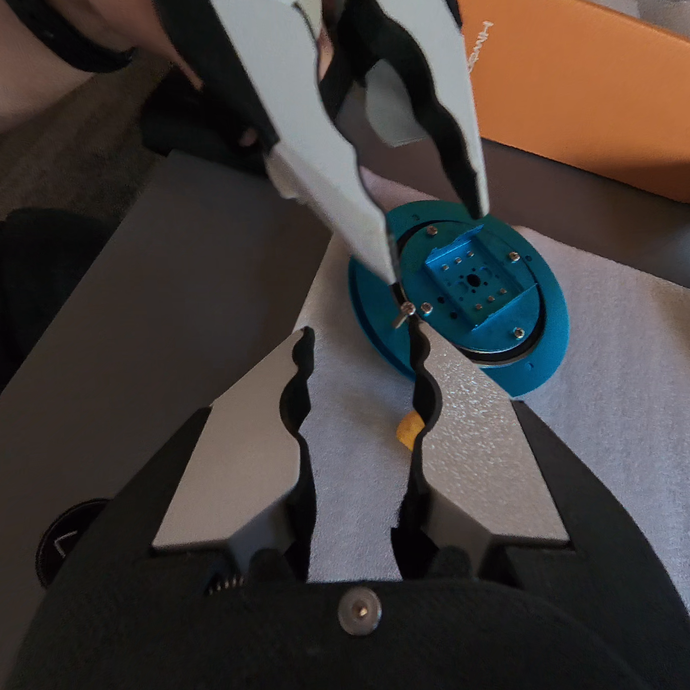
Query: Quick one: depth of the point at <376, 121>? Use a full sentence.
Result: In this image, the depth of the point at <376, 121> is roughly 18.2cm.
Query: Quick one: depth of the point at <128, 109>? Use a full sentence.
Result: In this image, the depth of the point at <128, 109> is roughly 121.7cm.
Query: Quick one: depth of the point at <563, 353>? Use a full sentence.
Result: In this image, the depth of the point at <563, 353> is roughly 18.2cm.
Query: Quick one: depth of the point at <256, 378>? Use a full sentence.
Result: In this image, the depth of the point at <256, 378> is roughly 10.5cm.
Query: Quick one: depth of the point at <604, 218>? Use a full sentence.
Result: In this image, the depth of the point at <604, 218> is roughly 25.3cm.
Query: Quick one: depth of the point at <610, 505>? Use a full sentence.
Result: In this image, the depth of the point at <610, 505> is roughly 6.4cm.
